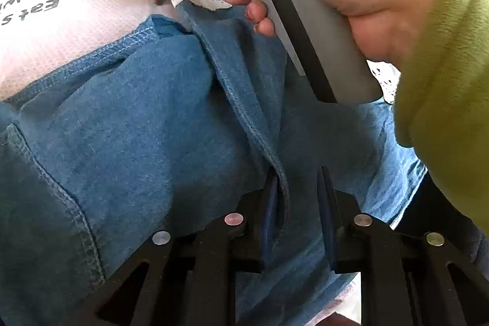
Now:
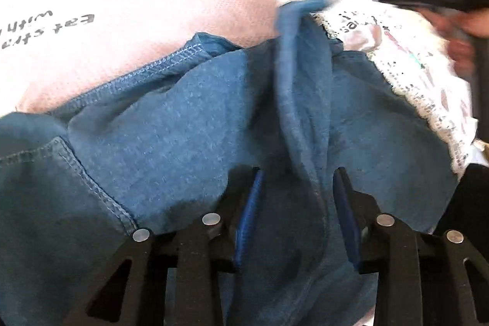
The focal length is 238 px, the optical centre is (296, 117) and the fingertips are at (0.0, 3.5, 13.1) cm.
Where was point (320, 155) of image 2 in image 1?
[274, 142]
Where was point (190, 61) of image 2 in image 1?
[140, 44]
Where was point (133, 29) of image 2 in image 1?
[94, 13]
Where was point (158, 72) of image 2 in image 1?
[110, 56]
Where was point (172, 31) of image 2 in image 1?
[133, 14]
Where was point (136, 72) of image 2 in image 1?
[89, 55]
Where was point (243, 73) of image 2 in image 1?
[194, 55]
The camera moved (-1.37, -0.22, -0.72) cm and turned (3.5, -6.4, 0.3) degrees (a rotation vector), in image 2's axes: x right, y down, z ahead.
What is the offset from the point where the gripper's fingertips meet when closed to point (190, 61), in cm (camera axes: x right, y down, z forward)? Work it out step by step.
Match in image 1: (140, 44)
Lens distortion: too large to triangulate
Depth by eye ≈ 13.8 cm
Right of the camera ≈ -6.8 cm
Down from the camera ≈ -3.6 cm
Offset = (right, down, depth) − fingertips = (-6.8, -3.6, 13.8) − (0.0, 3.5, 13.1) = (-6.8, -7.1, 0.7) cm
Between the fingers? no
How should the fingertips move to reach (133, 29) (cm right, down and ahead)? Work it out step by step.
Match in image 1: (94, 13)
Lens distortion: too large to triangulate
Depth by eye ≈ 17.3 cm
Right of the camera ≈ -15.3 cm
Down from the camera ≈ -8.2 cm
Offset = (right, down, depth) − fingertips = (-15.3, -8.2, 17.3) − (0.0, 3.5, 13.1) = (-15.3, -11.7, 4.2) cm
Between the fingers? no
